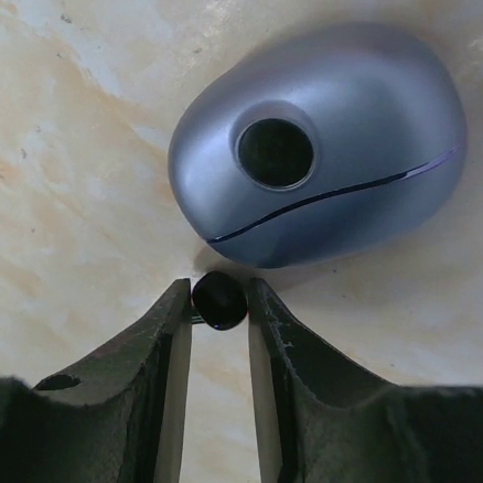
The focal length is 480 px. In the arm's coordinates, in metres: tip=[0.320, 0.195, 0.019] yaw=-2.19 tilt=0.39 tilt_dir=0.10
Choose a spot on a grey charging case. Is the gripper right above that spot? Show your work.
Grey charging case: pixel (319, 151)
Going straight down, the gripper lands at: (220, 287)
Error right in the picture ≈ 0.027 m
Error up in the picture ≈ 0.061 m
Picture right, in the arm's axes = (cos(yaw), sin(yaw)) = (cos(-2.19), sin(-2.19)) = (-0.580, -0.814)
Picture up, in the arm's axes = (-sin(yaw), cos(yaw)) = (0.814, -0.580)
Move = error right · picture right + error up · picture up = 0.027 · (-0.580, -0.814) + 0.061 · (0.814, -0.580) = (0.034, -0.057) m
New position = tip + move = (0.320, 0.195) + (0.034, -0.057) = (0.354, 0.138) m
Distance to move = √(0.034² + (-0.057)²) = 0.066 m
Lined up (within 0.02 m)? 0.066 ≥ 0.02, so no
